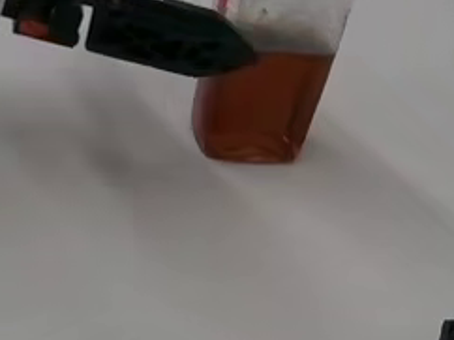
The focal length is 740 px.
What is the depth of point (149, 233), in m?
0.308
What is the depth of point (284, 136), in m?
0.351
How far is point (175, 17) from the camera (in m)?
0.289
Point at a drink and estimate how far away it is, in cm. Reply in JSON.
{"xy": [252, 117], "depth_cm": 34.2}
